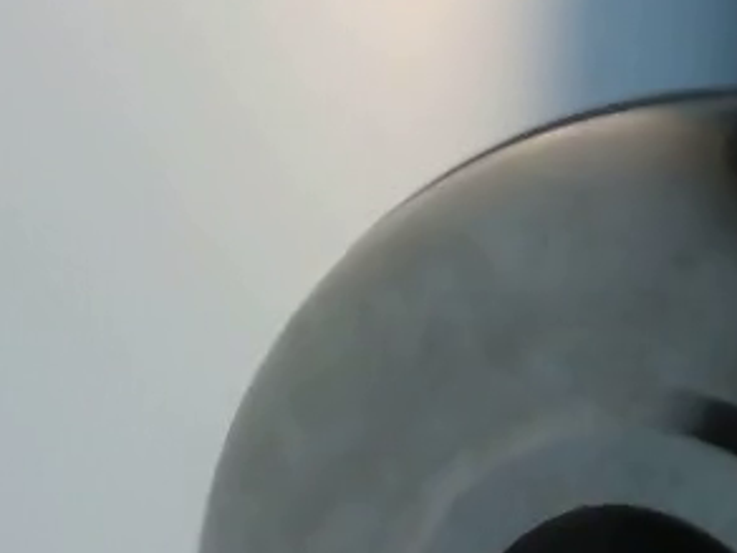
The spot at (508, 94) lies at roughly 122.6 cm from the camera.
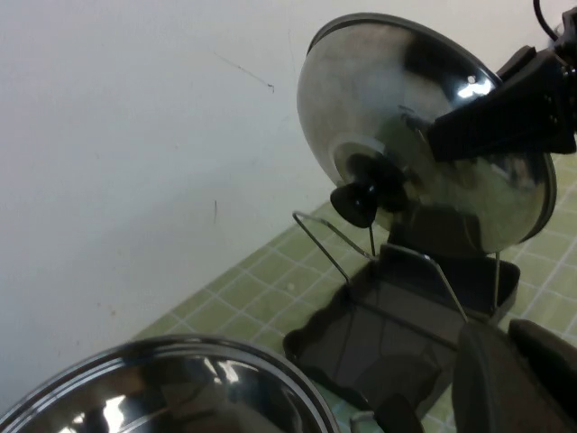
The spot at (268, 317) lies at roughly 61.6 cm from the camera.
